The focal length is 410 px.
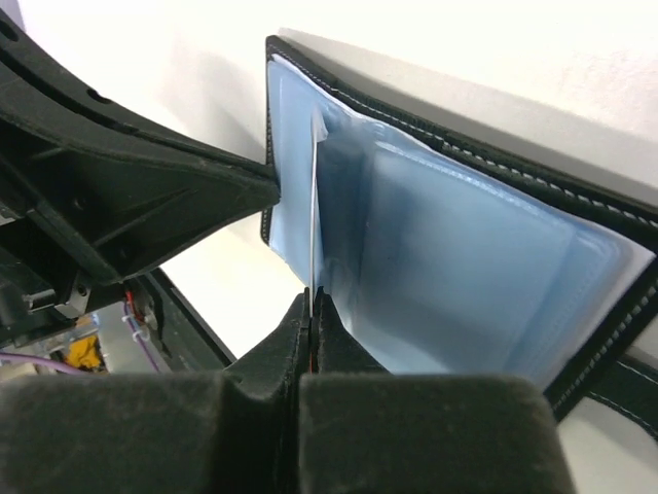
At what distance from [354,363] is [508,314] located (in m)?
0.06

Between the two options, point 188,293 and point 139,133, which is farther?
point 188,293

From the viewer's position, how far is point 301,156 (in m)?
0.17

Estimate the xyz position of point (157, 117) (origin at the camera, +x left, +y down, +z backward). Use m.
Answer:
(0.123, -0.093, -0.283)

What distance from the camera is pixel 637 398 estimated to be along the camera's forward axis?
10.6 cm

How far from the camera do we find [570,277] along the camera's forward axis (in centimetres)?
10.4

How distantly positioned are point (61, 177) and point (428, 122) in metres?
0.13

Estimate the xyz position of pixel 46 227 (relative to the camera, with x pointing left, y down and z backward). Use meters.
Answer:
(0.109, -0.008, -0.152)

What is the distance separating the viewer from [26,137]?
0.449 ft

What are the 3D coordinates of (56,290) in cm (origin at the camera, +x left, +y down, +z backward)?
(11.1, 1.7, -16.0)

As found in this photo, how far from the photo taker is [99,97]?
0.522ft

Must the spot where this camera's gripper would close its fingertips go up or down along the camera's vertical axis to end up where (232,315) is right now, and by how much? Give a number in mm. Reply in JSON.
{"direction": "down", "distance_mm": 29}

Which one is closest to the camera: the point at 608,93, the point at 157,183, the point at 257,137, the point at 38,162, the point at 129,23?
the point at 608,93

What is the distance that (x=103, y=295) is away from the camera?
0.46 meters

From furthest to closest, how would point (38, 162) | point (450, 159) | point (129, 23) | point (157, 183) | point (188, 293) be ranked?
1. point (188, 293)
2. point (129, 23)
3. point (157, 183)
4. point (38, 162)
5. point (450, 159)

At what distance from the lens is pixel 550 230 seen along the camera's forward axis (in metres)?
0.10

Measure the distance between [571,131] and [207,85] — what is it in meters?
0.19

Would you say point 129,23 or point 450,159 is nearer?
point 450,159

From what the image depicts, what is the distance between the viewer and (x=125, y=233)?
0.578ft

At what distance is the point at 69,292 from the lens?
0.536 feet

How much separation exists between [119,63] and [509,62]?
30.1 centimetres

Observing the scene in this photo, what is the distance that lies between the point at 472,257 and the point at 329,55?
0.09 m

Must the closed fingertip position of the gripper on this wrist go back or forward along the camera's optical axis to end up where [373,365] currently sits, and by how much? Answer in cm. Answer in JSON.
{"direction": "back", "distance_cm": 6.7}

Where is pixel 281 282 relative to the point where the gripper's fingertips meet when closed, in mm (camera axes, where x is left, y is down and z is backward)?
(23, -1, -80)

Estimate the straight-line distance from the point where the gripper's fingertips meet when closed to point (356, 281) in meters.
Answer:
0.03

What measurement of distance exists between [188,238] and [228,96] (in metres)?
0.08
